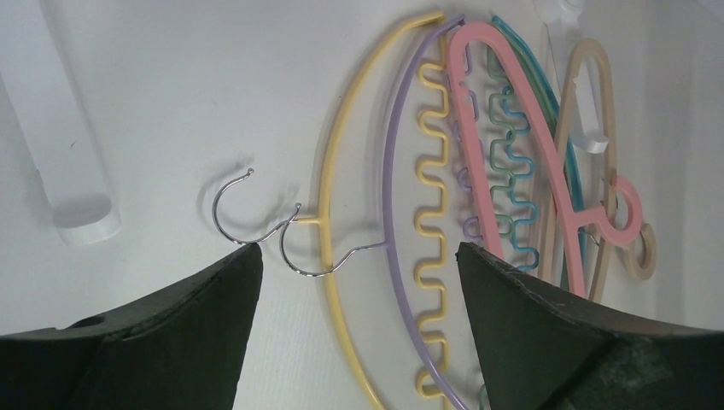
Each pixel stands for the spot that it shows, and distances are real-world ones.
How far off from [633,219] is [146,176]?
19.73 inches

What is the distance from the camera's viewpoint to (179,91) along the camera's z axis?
0.851 ft

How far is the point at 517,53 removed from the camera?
15.36 inches

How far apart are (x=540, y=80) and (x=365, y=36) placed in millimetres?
209

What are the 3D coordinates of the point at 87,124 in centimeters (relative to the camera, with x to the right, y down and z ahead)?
(-17.3, -5.2, 22.8)

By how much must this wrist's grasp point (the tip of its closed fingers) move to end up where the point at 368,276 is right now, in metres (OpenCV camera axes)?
(0.005, 0.041, 0.160)

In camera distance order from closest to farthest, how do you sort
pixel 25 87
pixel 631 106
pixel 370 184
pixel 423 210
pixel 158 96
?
1. pixel 25 87
2. pixel 158 96
3. pixel 370 184
4. pixel 423 210
5. pixel 631 106

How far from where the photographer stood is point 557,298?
0.088 m

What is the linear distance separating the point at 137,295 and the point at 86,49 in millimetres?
165

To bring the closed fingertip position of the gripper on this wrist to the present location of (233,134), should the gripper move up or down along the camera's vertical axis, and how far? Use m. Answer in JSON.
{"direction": "up", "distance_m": 0.072}

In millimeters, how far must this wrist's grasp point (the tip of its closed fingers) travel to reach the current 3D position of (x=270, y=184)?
153

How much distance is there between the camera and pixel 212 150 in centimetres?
26.5

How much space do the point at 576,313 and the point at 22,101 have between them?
0.940 feet

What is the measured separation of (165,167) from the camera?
25.2 cm

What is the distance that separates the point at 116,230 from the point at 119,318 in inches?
7.21

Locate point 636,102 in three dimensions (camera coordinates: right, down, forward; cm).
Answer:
(37.5, -14.4, 50.0)

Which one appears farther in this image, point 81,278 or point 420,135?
point 420,135

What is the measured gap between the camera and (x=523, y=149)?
393 mm

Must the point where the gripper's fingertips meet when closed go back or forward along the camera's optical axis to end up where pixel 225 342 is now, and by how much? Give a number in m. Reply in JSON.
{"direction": "back", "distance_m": 0.041}

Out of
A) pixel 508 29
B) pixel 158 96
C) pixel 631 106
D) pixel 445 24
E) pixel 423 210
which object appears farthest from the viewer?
pixel 631 106

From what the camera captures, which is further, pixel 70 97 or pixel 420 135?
pixel 420 135

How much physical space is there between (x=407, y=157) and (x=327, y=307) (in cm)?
14.9

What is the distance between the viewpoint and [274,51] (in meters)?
0.291

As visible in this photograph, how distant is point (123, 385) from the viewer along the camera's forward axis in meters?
0.063

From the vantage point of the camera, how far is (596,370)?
0.203 feet

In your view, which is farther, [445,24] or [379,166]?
[445,24]

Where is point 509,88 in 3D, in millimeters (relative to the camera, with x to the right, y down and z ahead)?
(155, -126, 389)
